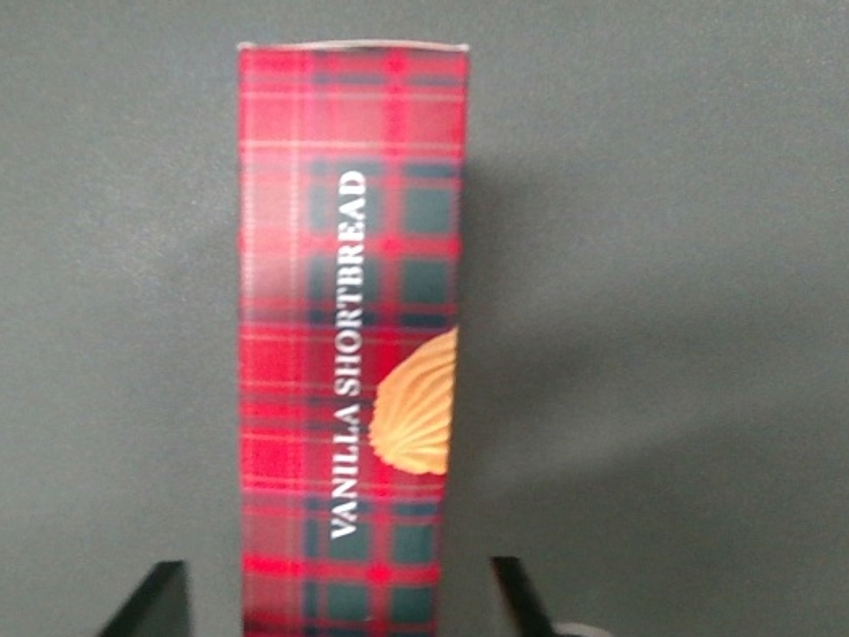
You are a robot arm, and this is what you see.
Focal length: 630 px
To land the fingertips on the box @ (353, 379), translate the gripper 1 cm to the right, 6 cm up and 4 cm back.
